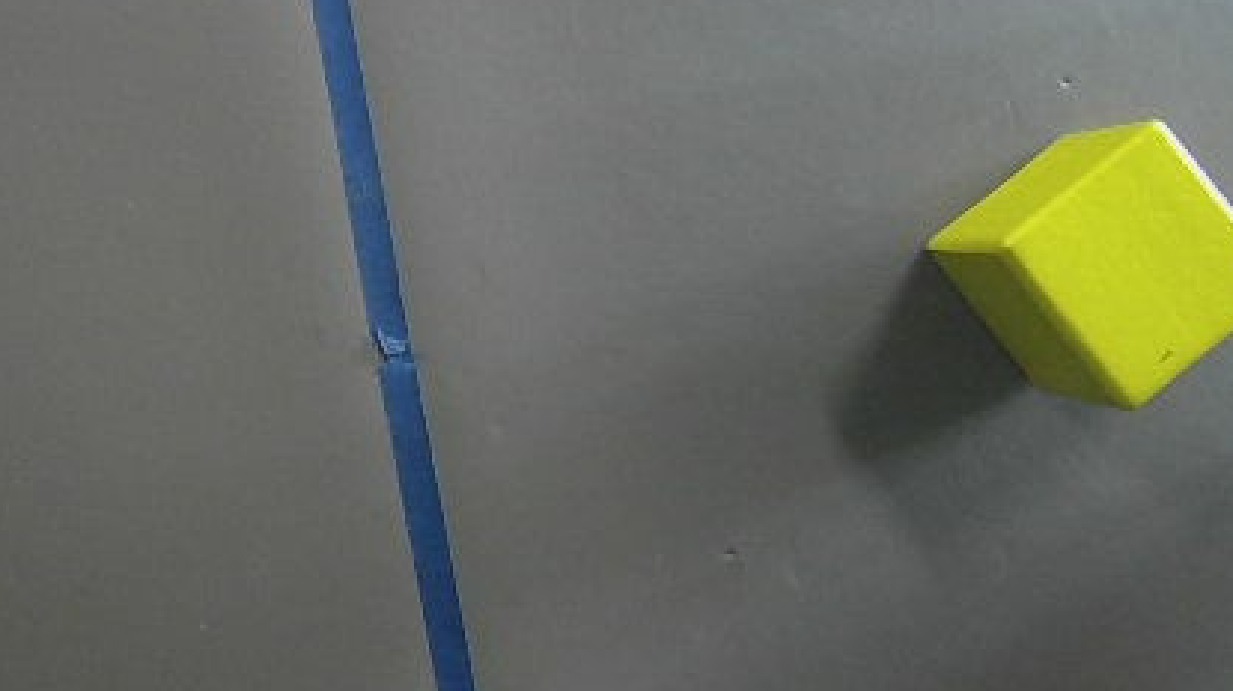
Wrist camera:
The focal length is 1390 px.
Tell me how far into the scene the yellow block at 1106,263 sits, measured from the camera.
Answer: 0.318 m
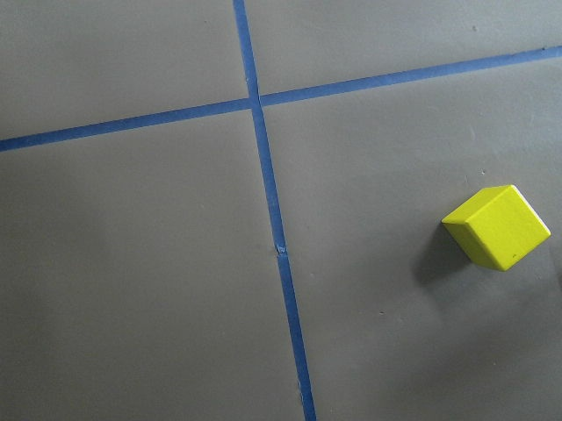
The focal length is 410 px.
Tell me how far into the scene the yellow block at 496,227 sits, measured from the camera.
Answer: 0.312 m
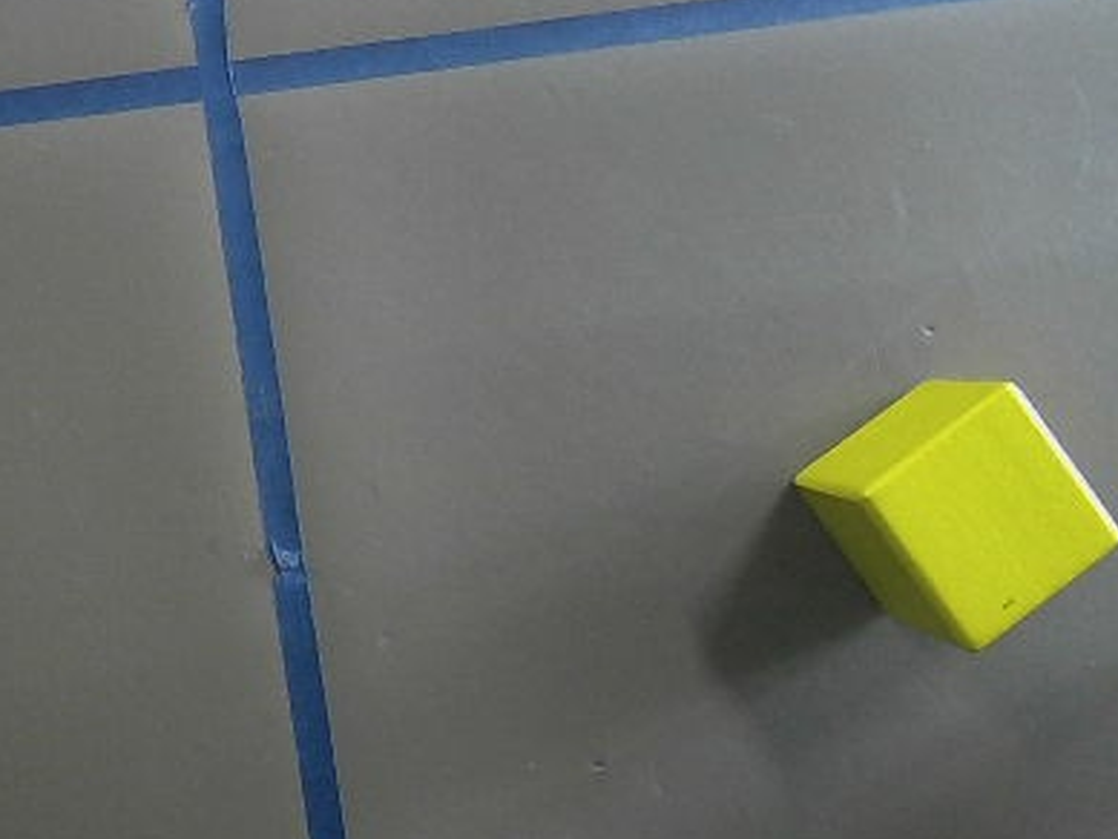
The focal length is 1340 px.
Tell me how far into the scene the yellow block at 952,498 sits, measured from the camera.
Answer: 0.328 m
